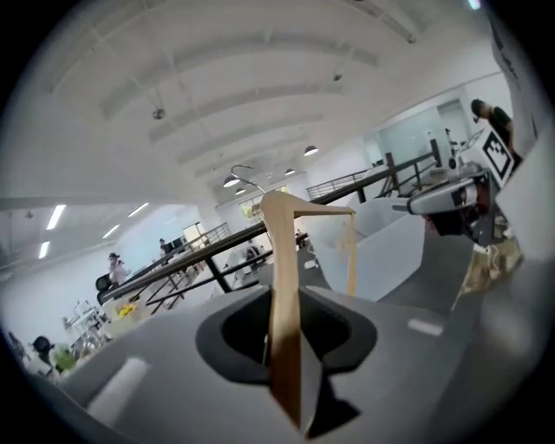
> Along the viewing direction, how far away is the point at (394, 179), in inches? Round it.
117 in.
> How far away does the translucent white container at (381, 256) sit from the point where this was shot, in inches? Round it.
11 in.
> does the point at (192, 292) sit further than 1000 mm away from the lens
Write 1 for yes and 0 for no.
1
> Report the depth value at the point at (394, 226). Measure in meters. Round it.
0.27 m.
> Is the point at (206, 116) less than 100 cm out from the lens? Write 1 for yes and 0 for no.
0
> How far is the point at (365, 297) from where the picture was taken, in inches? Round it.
12 in.
